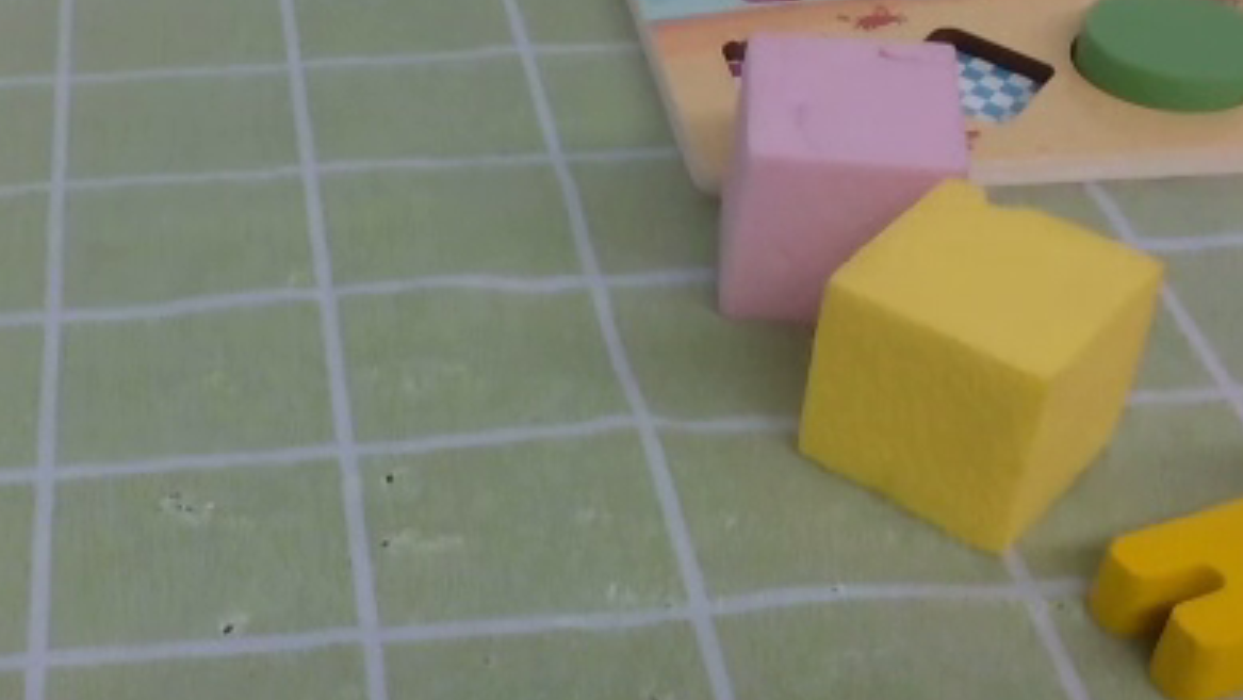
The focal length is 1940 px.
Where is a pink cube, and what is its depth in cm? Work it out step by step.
Pixel: (848, 123)
Opposite edges: (729, 174), (930, 185)
Size in the image = √((930 - 729)² + (185 - 174)²) = 201 px
Physical size ≈ 3.2 cm
Depth = focal length · physical size / size in the image = 1940 · 3.2 / 201 = 30.9 cm
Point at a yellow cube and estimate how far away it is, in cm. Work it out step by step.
Pixel: (982, 330)
Opposite edges: (912, 511), (1029, 210)
Size in the image = √((1029 - 912)² + (511 - 210)²) = 323 px
Physical size ≈ 5.0 cm
Depth = focal length · physical size / size in the image = 1940 · 5.0 / 323 = 30.0 cm
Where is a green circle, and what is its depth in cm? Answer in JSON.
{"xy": [1167, 49], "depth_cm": 39.2}
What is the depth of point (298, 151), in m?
0.389
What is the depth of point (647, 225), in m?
0.368
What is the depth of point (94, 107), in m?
0.403
